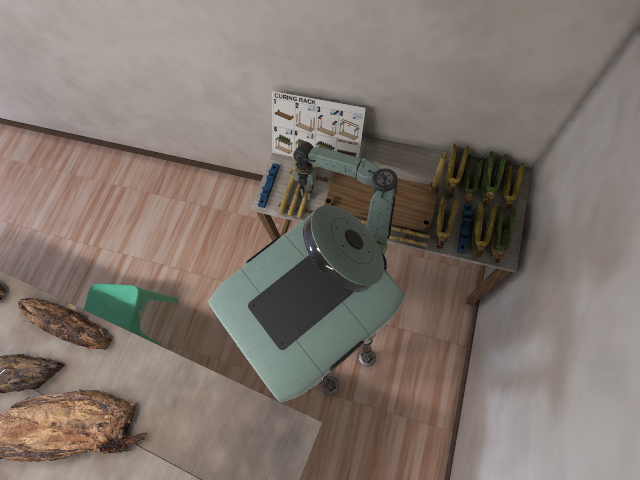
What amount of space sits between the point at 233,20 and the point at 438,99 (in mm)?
842

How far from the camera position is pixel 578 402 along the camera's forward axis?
3.379 ft

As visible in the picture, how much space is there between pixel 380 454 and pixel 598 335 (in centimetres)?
154.2

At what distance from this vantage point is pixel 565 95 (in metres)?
1.493

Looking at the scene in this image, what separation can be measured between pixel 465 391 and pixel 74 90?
2.725 metres

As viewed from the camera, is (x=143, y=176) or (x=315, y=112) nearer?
(x=315, y=112)

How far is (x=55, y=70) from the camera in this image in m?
2.315

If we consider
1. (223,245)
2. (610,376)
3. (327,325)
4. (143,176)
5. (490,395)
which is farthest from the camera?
(143,176)

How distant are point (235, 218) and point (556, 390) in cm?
208.8

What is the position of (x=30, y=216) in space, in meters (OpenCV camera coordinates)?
(-1.984, -0.161, 2.932)

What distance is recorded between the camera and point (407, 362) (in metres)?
2.373

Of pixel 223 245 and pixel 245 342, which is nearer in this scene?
pixel 245 342

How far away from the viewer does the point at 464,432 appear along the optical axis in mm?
2026

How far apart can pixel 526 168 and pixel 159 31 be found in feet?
5.552

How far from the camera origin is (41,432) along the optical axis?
1663 mm

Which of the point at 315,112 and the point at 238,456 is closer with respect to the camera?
the point at 238,456

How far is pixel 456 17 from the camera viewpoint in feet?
4.372

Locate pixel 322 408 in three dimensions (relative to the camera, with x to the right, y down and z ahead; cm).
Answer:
(1.4, 91.7, 232.8)

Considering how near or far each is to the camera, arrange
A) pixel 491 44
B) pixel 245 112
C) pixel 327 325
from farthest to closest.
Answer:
pixel 245 112, pixel 491 44, pixel 327 325

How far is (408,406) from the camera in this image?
229.3cm

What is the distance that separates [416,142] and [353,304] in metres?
1.095

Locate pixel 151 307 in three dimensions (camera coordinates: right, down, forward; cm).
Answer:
(-103.2, 41.3, 262.1)

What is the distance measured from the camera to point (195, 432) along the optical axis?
5.429 feet
